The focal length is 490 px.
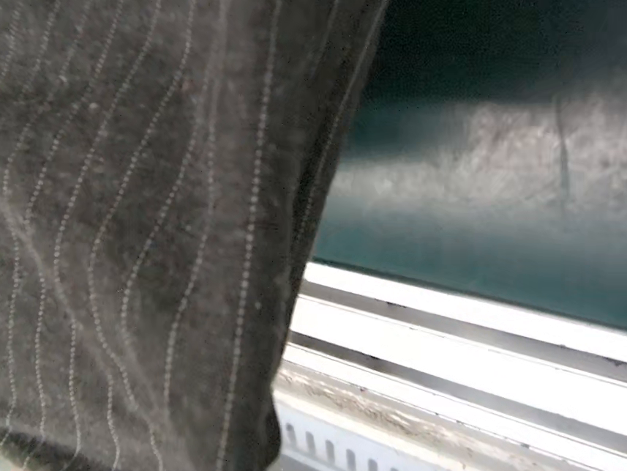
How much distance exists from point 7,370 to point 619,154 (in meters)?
0.170

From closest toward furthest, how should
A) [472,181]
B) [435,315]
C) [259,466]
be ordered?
[259,466] → [472,181] → [435,315]

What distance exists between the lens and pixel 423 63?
0.144m

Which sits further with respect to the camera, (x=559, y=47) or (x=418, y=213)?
(x=418, y=213)

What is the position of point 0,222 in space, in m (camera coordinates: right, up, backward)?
(-0.082, 0.003, -0.117)

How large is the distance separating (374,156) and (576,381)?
3.76 inches

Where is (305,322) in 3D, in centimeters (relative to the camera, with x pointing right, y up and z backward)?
(-0.5, -3.5, -22.2)

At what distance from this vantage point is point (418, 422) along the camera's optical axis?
22.4cm

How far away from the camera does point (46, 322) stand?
117 mm

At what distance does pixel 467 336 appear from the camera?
19.2 centimetres

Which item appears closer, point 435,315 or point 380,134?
point 380,134

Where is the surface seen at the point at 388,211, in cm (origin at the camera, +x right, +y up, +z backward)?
(2.4, 0.8, -17.5)

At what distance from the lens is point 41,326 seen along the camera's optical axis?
11.9 centimetres

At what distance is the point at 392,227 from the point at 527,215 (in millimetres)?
40

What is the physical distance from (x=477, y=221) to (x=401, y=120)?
0.125ft

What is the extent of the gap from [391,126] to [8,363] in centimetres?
13.0

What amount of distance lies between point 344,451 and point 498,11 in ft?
0.662

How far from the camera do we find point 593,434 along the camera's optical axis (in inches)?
7.72

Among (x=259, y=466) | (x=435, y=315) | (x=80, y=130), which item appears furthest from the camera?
(x=435, y=315)

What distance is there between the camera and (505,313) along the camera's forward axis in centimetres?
18.0

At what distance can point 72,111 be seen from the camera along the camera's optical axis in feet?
0.342

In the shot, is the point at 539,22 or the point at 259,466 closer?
the point at 259,466

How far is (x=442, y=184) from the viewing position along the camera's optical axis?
0.163 metres
